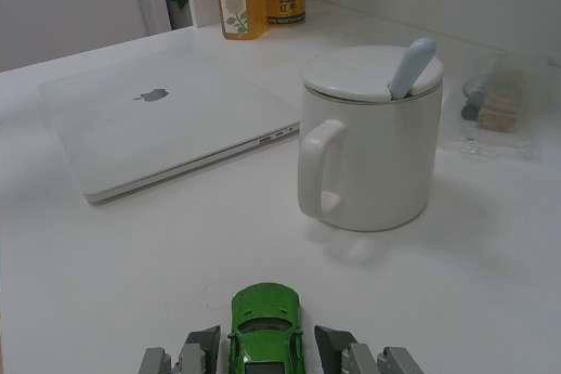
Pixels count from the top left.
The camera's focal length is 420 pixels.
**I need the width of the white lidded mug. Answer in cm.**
8.2

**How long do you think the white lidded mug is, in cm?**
11.6

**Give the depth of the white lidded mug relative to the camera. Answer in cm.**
23.4

